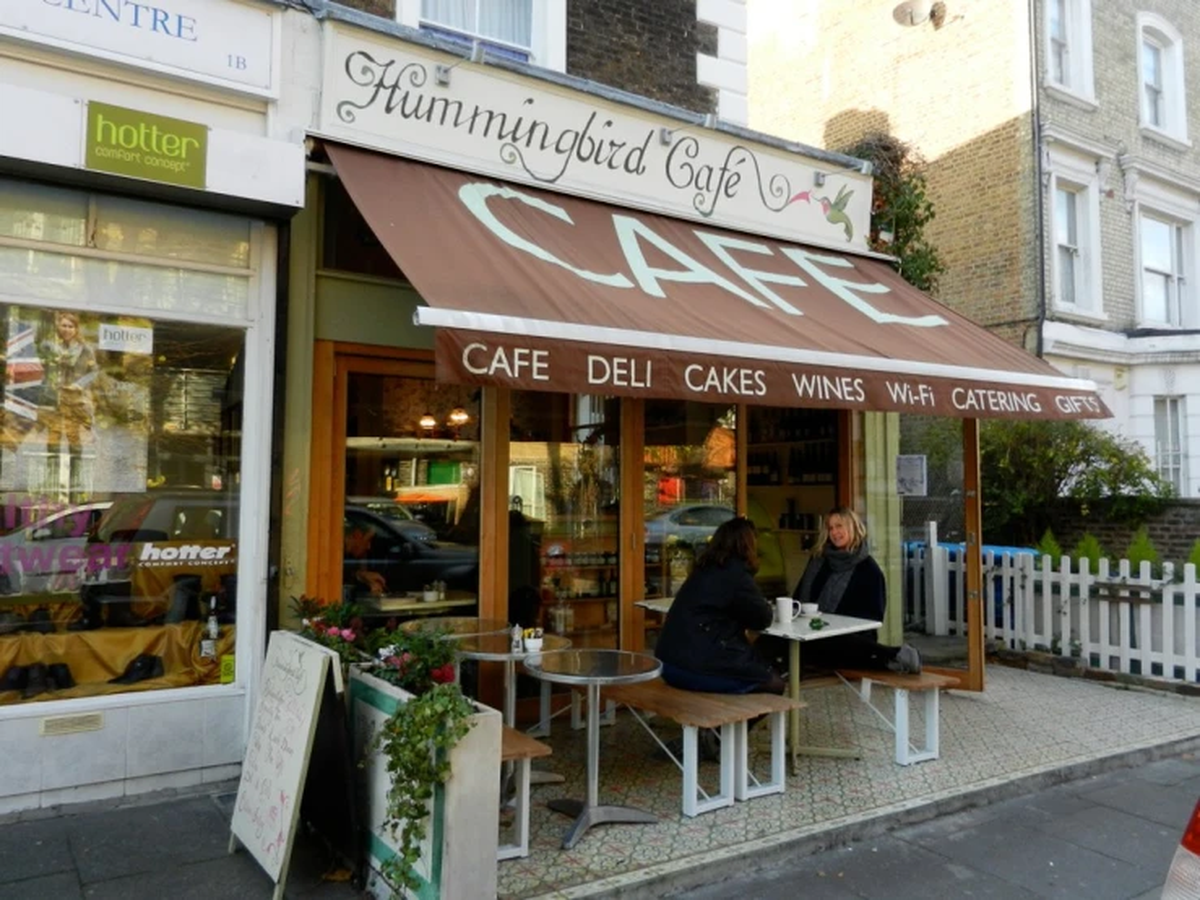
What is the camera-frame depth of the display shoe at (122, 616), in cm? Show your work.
Opposite edges: (104, 620), (146, 620)
Physical size across the view ≈ 24.2 cm
Apparent size = 146 - 104 = 42 px
Focal length ≈ 910 px
Distance = focal length · physical size / apparent size = 910 · 24.2 / 42 = 524.3 cm
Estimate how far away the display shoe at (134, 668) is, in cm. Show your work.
Opposite edges: (109, 680), (164, 666)
Physical size across the view ≈ 32.0 cm
Apparent size = √((164 - 109)² + (680 - 666)²) = 57 px
Distance = focal length · physical size / apparent size = 910 · 32.0 / 57 = 510.9 cm
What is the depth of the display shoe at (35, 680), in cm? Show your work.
Opposite edges: (35, 662), (35, 696)
Physical size across the view ≈ 18.3 cm
Apparent size = 696 - 662 = 34 px
Distance = focal length · physical size / apparent size = 910 · 18.3 / 34 = 489.8 cm
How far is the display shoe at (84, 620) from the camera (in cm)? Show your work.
Opposite edges: (68, 624), (106, 624)
Physical size across the view ≈ 21.1 cm
Apparent size = 106 - 68 = 38 px
Distance = focal length · physical size / apparent size = 910 · 21.1 / 38 = 505.3 cm
